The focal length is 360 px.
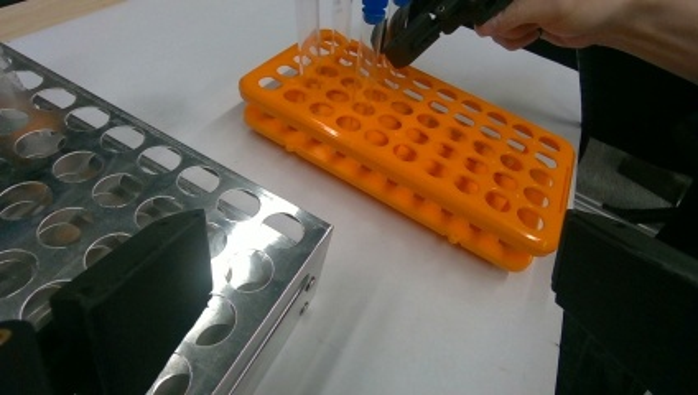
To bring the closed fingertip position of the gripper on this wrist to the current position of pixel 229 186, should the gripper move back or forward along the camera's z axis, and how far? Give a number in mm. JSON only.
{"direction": "forward", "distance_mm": 54}

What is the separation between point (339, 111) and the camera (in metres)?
0.26

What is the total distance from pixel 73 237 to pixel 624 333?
0.17 metres

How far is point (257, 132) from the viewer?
0.28 metres

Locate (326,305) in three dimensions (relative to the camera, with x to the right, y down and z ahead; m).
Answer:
(-0.014, 0.065, 0.217)

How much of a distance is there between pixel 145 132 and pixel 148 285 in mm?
142

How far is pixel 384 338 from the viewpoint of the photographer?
0.21m

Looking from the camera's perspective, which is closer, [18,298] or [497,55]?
[18,298]

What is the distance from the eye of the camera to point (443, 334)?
21.9cm

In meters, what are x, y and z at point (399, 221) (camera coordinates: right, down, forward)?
(0.037, 0.017, 0.266)

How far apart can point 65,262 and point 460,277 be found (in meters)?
0.22

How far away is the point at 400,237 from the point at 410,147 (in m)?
0.07

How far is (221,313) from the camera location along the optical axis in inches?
5.14

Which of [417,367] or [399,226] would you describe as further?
[399,226]

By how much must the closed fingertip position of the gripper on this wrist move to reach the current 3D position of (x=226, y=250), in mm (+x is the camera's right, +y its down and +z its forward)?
(-60, 14, 33)

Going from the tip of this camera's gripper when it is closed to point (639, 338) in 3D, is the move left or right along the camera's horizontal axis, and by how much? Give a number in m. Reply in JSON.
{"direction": "right", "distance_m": 0.045}

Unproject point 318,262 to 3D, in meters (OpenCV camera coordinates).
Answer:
(-0.015, 0.032, 0.175)

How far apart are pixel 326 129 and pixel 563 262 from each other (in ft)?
0.61

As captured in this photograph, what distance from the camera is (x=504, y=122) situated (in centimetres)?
29.3

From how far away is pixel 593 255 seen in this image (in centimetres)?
7.3

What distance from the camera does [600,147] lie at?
5.073 ft

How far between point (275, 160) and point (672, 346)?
25.4 cm

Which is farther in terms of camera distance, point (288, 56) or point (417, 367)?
point (288, 56)

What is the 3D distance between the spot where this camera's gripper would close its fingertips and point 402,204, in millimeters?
140

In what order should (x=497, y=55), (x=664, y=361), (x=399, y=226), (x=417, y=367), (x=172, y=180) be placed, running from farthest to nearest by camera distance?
(x=497, y=55) > (x=399, y=226) > (x=417, y=367) > (x=172, y=180) > (x=664, y=361)

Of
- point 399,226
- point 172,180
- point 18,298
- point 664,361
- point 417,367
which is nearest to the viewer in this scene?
point 664,361

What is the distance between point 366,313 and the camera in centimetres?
21.8
